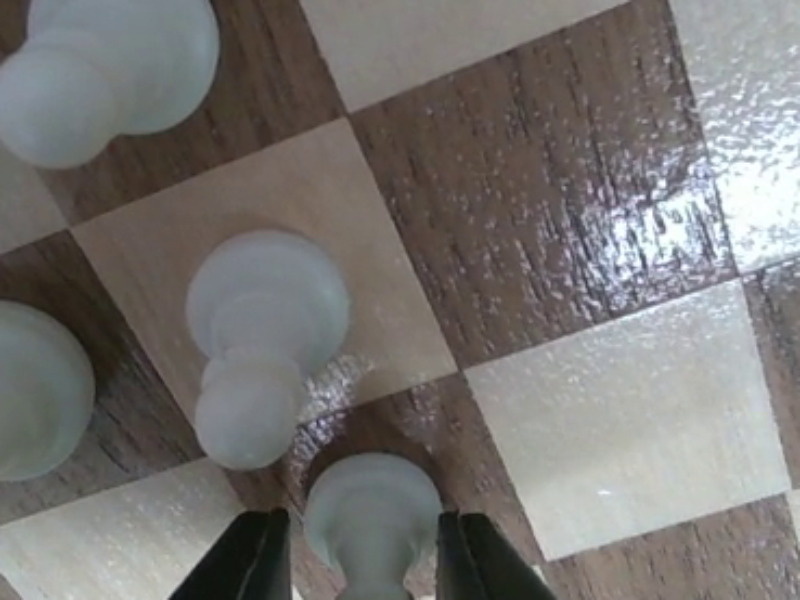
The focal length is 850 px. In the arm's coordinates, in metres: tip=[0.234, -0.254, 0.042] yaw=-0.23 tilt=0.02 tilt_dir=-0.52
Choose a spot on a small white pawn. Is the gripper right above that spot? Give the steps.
Small white pawn: pixel (115, 59)
Where the gripper would land: (366, 565)
Error right in the image ≈ -0.018 m
Error up in the image ≈ 0.059 m
Image right, in the arm's axes = (cos(yaw), sin(yaw)) = (cos(-0.23), sin(-0.23)) = (0.974, -0.228)
Image up, in the arm's axes = (-sin(yaw), cos(yaw)) = (0.228, 0.974)
Move = error right * image right + error up * image up = -0.018 * (0.974, -0.228) + 0.059 * (0.228, 0.974) = (-0.004, 0.062) m
New position = tip + move = (0.234, -0.254) + (-0.004, 0.062) = (0.230, -0.192) m
Distance to move = sqrt((-0.004)^2 + 0.062^2) = 0.062 m
Lined up (within 0.02 m)? 0.062 >= 0.02, so no
